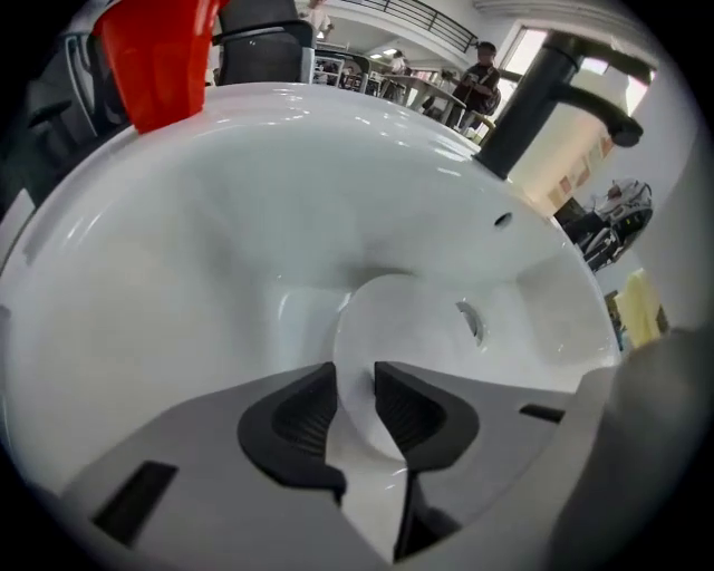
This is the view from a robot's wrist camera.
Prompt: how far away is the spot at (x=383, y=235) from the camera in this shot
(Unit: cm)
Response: 12.5 centimetres

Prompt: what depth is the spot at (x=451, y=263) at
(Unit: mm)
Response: 165 millimetres

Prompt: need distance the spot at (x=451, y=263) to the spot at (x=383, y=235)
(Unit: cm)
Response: 9.2 centimetres

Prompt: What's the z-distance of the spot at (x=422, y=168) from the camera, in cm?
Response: 9.2 centimetres

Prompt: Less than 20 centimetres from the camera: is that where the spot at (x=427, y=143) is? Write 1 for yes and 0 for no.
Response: 1

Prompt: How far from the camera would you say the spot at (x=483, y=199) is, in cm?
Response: 11.3 centimetres

